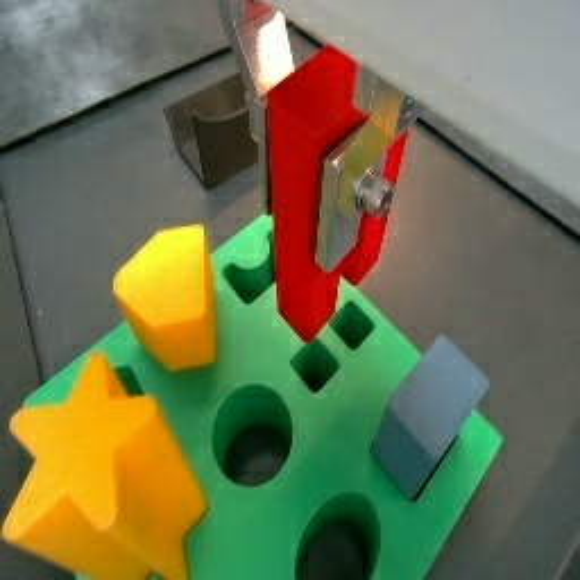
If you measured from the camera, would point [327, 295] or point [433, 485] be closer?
point [327, 295]
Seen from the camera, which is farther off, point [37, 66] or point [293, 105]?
point [37, 66]
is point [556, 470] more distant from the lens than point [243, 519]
yes
